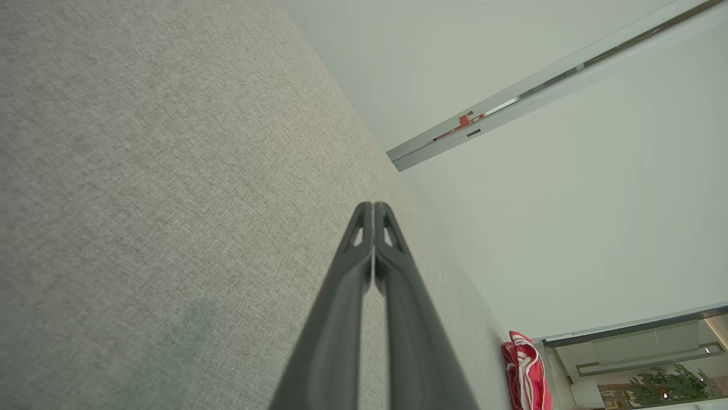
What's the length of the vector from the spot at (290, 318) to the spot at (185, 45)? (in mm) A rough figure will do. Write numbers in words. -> Two hundred seven millimetres.
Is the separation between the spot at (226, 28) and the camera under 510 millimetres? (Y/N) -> Y.
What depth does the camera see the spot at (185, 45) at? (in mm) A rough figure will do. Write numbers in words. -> One hundred ninety-five millimetres.
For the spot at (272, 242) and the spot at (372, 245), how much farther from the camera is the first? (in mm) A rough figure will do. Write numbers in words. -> One hundred thirteen millimetres.
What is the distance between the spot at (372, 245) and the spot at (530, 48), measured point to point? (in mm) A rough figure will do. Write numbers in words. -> Six hundred ninety-nine millimetres.
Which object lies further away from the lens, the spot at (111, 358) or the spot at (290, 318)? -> The spot at (290, 318).
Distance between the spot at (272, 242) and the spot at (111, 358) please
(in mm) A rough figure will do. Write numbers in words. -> Ninety-eight millimetres.
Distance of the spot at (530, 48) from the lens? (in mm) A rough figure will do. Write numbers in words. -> Five hundred eighty-one millimetres.
